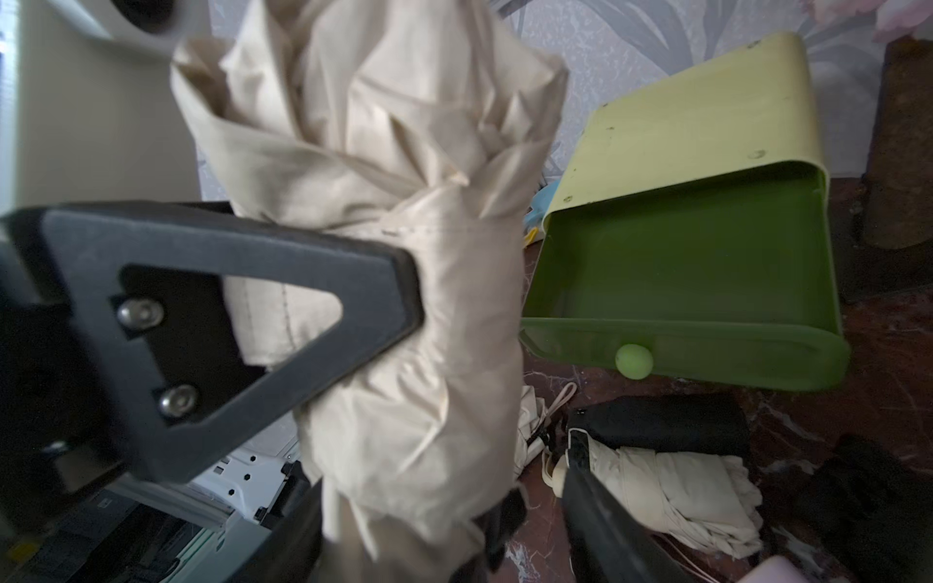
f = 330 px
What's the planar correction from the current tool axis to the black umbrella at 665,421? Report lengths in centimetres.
19.8 centimetres right, 15.2 centimetres down
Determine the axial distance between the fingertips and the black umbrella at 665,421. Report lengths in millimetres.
~166 millimetres
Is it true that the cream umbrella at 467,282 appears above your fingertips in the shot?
yes
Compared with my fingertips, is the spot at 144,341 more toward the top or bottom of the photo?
top
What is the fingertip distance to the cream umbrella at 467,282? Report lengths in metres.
~0.060 metres
